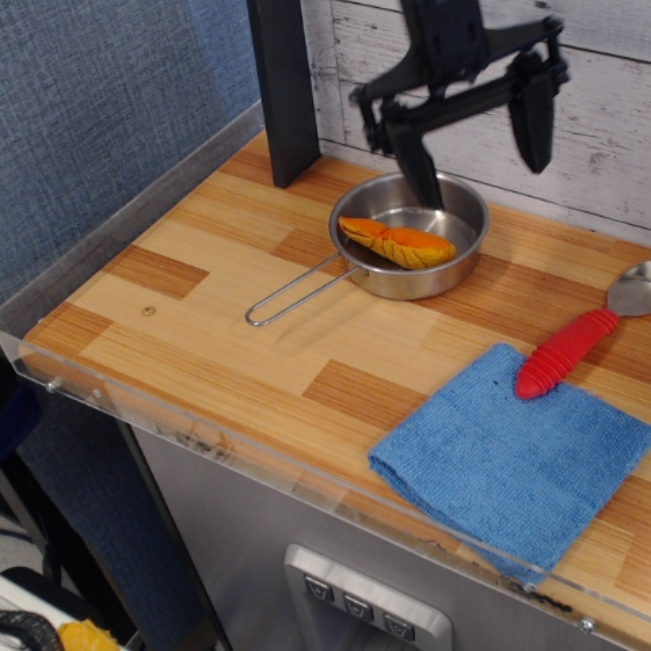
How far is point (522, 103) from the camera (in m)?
0.39
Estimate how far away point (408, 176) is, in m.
0.40
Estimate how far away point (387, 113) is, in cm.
38.0
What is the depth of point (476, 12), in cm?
35.5
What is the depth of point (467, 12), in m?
0.35
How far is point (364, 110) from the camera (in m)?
0.38
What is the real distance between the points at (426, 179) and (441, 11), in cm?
7.9
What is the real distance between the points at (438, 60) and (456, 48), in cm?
0.9
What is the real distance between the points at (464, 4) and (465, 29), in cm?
1.0
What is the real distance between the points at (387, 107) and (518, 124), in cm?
7.2
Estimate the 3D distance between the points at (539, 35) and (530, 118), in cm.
3.7
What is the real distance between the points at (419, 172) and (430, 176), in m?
0.006
